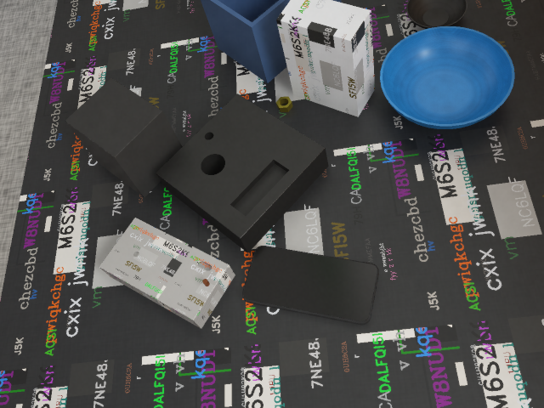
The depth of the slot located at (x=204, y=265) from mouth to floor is 0.5 centimetres.
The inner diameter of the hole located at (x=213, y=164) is 3.2 centimetres.
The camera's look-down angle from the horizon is 59 deg.
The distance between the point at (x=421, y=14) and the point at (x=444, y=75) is 11.9 centimetres.
